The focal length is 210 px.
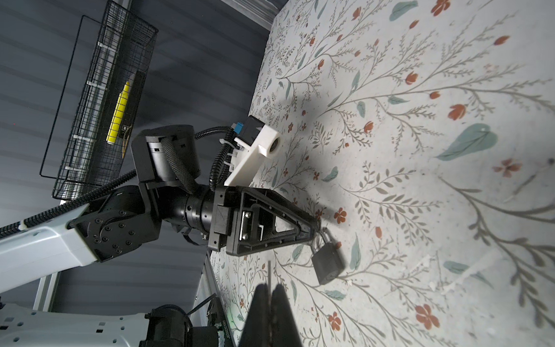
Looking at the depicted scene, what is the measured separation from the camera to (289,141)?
37.8 centimetres

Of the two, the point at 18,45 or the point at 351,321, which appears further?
the point at 18,45

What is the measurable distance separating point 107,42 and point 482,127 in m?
0.705

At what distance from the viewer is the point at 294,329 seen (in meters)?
0.067

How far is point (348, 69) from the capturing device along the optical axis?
11.17 inches

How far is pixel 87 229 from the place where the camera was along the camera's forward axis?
0.745 ft

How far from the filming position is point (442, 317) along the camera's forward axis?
0.140 m

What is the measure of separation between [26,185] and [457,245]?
2.577 ft

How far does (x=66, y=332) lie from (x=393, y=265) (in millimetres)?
430

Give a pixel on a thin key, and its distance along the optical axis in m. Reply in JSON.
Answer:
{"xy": [269, 269], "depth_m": 0.334}

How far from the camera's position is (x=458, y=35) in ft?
0.571

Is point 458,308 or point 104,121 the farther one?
point 104,121

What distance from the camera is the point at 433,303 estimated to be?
0.480 ft

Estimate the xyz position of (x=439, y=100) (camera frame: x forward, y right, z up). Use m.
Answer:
(0.174, 0.129, 0.054)

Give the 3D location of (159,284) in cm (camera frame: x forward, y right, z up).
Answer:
(65.1, -36.8, -32.2)

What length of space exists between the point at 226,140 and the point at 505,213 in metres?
0.239

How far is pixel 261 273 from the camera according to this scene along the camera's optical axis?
35.3cm

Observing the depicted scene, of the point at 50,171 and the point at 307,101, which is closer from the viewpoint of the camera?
the point at 307,101
